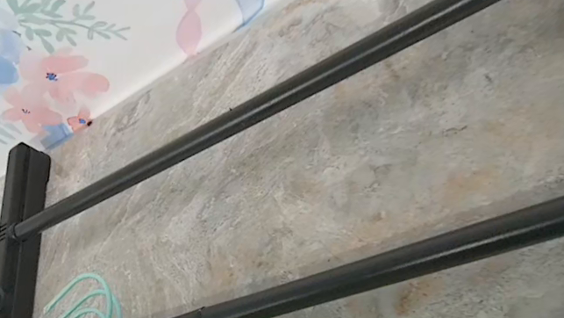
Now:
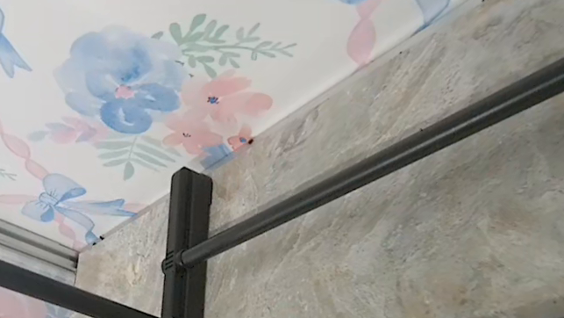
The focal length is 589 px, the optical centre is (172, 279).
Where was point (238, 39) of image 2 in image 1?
[74, 15]
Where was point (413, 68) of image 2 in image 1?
[232, 58]
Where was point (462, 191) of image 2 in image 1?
[265, 168]
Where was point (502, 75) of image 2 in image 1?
[300, 67]
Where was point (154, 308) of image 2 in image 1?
out of view
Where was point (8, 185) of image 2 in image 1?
out of view
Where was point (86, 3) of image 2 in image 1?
out of view
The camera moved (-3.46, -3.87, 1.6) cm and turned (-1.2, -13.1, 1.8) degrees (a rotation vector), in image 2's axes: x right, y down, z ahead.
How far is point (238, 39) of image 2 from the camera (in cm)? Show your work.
Match in image 1: (74, 15)
Lens distortion: small, but non-square pixels can throw off triangulation
Depth by eye ≈ 57.4 cm
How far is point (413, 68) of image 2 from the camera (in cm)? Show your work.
Match in image 1: (232, 58)
Lens distortion: small, but non-square pixels can throw off triangulation
Depth by eye ≈ 50.9 cm
